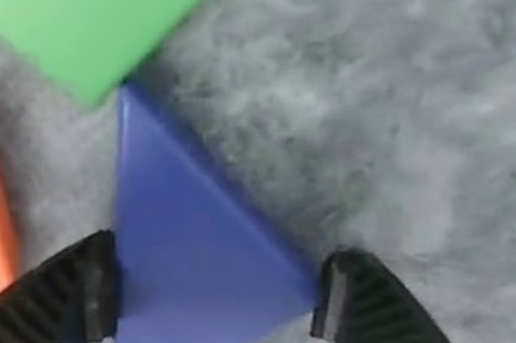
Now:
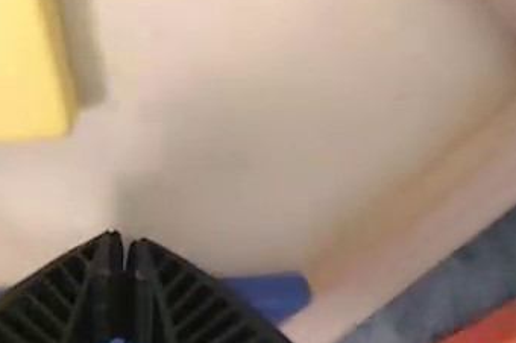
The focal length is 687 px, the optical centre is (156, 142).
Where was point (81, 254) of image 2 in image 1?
on the gripper
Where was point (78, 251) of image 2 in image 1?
on the gripper
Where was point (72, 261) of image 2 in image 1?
on the gripper
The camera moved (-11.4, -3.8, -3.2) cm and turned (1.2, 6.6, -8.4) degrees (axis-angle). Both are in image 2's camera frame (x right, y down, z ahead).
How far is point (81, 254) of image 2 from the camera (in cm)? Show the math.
Match in image 1: it moves with the camera, so can't triangulate
Estimated depth ≈ 11.9 cm
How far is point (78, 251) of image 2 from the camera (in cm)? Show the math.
Match in image 1: it moves with the camera, so can't triangulate
Estimated depth ≈ 11.9 cm
